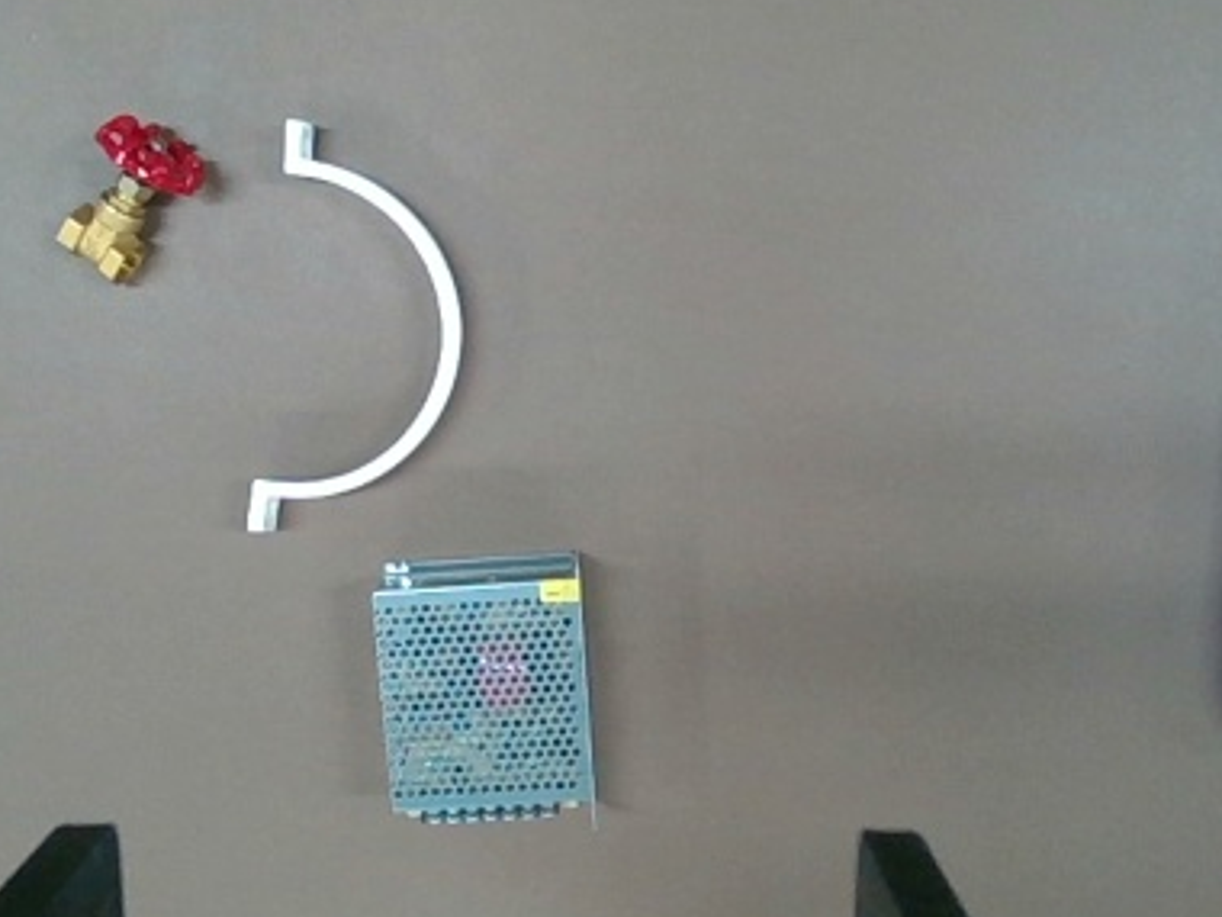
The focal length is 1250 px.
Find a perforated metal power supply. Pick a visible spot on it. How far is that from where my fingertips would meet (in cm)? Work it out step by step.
Where the fingertips would meet: at (488, 896), depth ≈ 16.4 cm
Perforated metal power supply: at (480, 635), depth ≈ 59.0 cm
Forward = object depth - fingertip depth = 59.0 - 16.4 = 42.6 cm
Right of the fingertips ≈ -3.0 cm
Down from the fingertips ≈ 3.7 cm
Distance = √(forward² + right² + down²) = √(42.6² + (-3.0)² + 3.7²) = 42.9 cm
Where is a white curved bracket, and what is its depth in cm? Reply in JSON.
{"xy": [268, 493], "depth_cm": 60.0}
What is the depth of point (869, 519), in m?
0.619
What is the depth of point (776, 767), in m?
0.631
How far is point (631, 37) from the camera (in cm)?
59.9
